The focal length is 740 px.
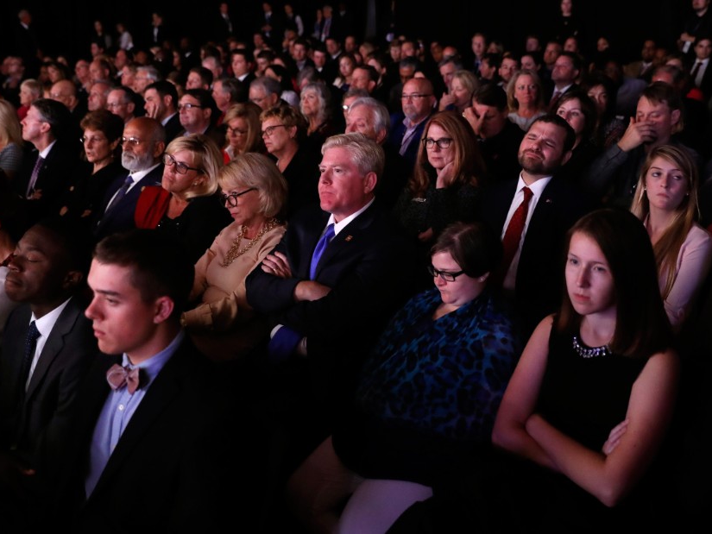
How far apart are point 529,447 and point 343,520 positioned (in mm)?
600

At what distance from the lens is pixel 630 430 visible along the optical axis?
191cm

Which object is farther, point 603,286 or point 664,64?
point 664,64

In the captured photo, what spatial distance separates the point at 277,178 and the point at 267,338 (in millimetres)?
753

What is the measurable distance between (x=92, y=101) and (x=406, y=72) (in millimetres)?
3014

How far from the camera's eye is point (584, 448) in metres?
2.02

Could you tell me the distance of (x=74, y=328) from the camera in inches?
92.5

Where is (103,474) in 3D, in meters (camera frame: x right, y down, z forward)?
(-0.64, 0.53, 1.85)

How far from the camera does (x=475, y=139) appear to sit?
3696 mm

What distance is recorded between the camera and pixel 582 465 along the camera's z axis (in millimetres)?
1974

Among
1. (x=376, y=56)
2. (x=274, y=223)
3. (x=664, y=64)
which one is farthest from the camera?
(x=376, y=56)

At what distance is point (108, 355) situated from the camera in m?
2.08

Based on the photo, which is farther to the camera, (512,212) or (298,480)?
(512,212)

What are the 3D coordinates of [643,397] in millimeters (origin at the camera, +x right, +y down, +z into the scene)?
(735, 334, 1901)

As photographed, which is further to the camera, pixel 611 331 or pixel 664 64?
pixel 664 64

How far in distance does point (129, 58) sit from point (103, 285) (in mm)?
9678

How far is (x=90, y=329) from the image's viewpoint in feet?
7.73

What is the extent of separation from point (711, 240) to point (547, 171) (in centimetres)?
76

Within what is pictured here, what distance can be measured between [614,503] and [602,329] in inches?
18.0

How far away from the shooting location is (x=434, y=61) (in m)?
10.1

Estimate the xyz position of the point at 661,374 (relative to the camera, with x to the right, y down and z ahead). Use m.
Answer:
(0.78, 0.28, 1.90)

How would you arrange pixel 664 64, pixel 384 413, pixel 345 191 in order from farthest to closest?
pixel 664 64 → pixel 345 191 → pixel 384 413

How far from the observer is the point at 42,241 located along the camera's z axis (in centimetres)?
246
